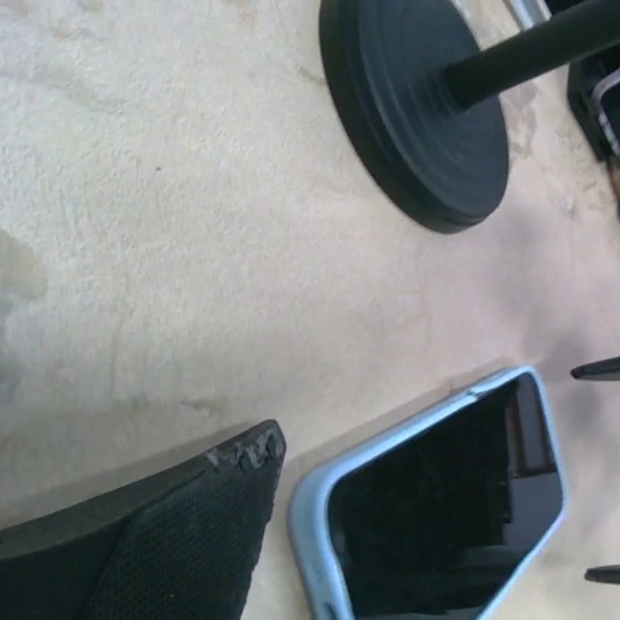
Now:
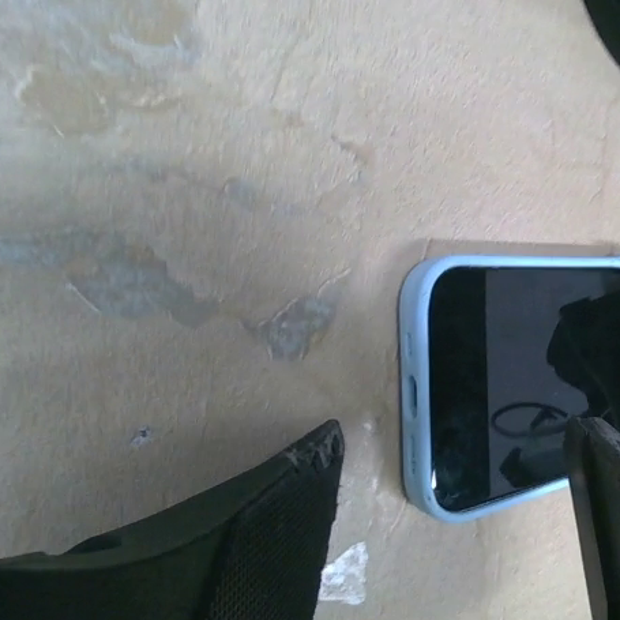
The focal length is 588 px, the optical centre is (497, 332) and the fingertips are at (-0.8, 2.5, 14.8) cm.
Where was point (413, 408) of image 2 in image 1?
out of view
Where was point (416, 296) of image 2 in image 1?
[310, 526]
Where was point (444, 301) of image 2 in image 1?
[337, 514]
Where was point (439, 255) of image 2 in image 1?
[312, 466]
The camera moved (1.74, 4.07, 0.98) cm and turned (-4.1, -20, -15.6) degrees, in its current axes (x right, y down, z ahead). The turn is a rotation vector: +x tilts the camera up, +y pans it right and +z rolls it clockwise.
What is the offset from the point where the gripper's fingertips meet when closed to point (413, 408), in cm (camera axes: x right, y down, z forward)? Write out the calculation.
In image 1: out of view, so can't triangulate
Estimated depth ≈ 15.9 cm
Right of the camera = (x - centre x) · depth / focal length = (413 - 497) · 15.9 / 588 = -2.3 cm
Down from the camera = (y - centre y) · depth / focal length = (408 - 332) · 15.9 / 588 = 2.1 cm
From the fingertips = (right, down, depth) - fingertips = (-2.3, 2.1, 15.9) - (-0.8, 2.5, 14.8) = (-1.5, -0.4, 1.1) cm
Would the fingertips close on that exact spot? maybe
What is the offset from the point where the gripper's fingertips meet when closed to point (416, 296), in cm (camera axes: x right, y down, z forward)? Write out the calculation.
In image 1: (310, 526)
Lens distortion: small
With the camera's turn undone = (310, 526) rotated by (4.1, 20, 15.6) degrees = (484, 445)
Parallax in y = 445 - 296 = 149 px
Pixels from centre = 445 - 332 = 113 px
Depth = (focal length · move down - pixels from centre · move ahead) / parallax = (588 · 4.07 - 113 · 0.98) / 149 = (2393.16 - 110.74) / 149 = 2282.42 / 149 = 15.3 cm
Right of the camera = (x - centre x) · depth / focal length = (416 - 497) · 15.3 / 588 = -2.1 cm
Down from the camera = (y - centre y) · depth / focal length = (296 - 332) · 15.3 / 588 = -0.9 cm
From the fingertips = (right, down, depth) - fingertips = (-2.1, -0.9, 15.3) - (-0.8, 2.5, 14.8) = (-1.3, -3.4, 0.5) cm
Would the fingertips close on that exact spot? no
